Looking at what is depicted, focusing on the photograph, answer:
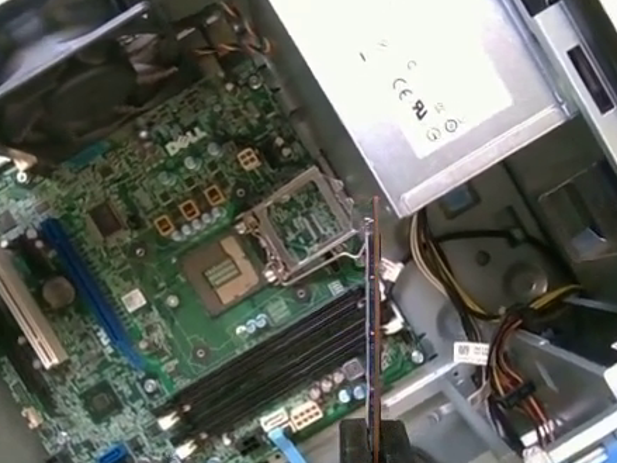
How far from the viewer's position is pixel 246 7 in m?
0.29

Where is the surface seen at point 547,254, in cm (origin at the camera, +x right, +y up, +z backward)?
(15.8, -1.5, -35.8)

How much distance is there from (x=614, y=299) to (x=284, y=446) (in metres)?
0.21

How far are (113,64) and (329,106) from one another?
0.10 meters

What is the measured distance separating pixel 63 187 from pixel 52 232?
3.0 cm

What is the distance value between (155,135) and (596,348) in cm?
28.1

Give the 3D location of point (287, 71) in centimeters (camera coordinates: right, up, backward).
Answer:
(-1.1, 8.5, -30.2)

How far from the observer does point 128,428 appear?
14.05 inches

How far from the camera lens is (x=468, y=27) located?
21.5cm

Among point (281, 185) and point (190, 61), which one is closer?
point (190, 61)

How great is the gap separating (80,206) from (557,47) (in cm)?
29.0

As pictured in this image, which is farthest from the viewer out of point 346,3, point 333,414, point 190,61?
point 333,414

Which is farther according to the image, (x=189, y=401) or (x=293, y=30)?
(x=189, y=401)

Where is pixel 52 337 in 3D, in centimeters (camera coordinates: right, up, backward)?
(-16.2, -6.7, -35.5)

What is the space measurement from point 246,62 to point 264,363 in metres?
0.19

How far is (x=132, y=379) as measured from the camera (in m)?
0.36

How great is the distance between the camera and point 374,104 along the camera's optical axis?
0.707 feet

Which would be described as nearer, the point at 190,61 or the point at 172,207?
the point at 190,61

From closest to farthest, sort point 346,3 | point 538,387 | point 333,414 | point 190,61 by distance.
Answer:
1. point 346,3
2. point 190,61
3. point 538,387
4. point 333,414

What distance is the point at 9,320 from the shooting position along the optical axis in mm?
356

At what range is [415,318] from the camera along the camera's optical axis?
0.36 m

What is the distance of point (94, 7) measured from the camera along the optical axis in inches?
8.84

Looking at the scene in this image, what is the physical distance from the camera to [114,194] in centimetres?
36.2
